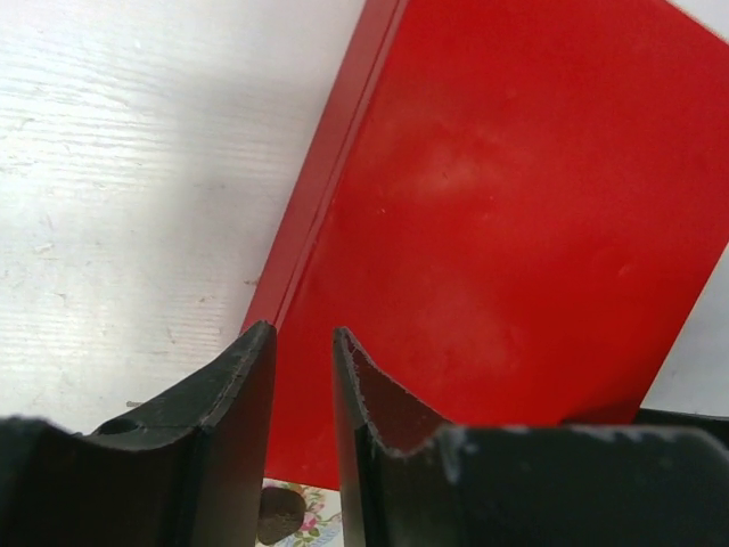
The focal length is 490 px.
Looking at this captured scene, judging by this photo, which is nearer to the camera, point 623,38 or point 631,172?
point 623,38

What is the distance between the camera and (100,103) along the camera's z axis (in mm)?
212

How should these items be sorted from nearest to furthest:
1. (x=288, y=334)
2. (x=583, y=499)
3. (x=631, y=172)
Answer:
(x=583, y=499), (x=288, y=334), (x=631, y=172)

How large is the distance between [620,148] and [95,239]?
9.45 inches

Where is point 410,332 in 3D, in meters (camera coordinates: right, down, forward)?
(0.019, 0.025, 0.212)

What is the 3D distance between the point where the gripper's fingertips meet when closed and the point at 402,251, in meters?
0.069

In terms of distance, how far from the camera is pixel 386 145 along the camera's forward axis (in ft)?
0.613

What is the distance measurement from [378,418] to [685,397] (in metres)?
0.388

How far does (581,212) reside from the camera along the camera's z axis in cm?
22.2

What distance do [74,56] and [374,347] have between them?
181 mm

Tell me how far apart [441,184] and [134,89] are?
0.143 meters

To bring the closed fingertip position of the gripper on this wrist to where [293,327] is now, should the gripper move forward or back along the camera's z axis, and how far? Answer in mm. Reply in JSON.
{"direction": "forward", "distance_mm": 47}

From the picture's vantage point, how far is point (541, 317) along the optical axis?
23.2 cm

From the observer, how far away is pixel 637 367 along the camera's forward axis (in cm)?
25.9

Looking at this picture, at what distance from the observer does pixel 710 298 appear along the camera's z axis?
0.362m

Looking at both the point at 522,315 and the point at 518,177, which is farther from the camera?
the point at 522,315

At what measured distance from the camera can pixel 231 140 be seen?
0.767 ft

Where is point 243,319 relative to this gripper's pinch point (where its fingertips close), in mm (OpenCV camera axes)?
(-46, 6, 110)

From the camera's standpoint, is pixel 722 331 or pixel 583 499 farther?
pixel 722 331

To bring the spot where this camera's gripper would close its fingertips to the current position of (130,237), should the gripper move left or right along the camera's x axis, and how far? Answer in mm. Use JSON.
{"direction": "left", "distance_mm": 94}

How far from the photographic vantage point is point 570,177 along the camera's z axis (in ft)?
0.707

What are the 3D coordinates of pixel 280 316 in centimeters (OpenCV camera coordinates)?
(-3.4, 1.7, 19.6)

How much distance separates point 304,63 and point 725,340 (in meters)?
0.354

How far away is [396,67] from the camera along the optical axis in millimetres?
180

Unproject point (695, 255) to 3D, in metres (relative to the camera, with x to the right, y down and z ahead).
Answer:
(0.158, -0.008, 0.250)

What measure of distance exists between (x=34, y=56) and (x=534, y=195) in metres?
0.221

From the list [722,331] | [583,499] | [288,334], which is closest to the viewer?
[583,499]
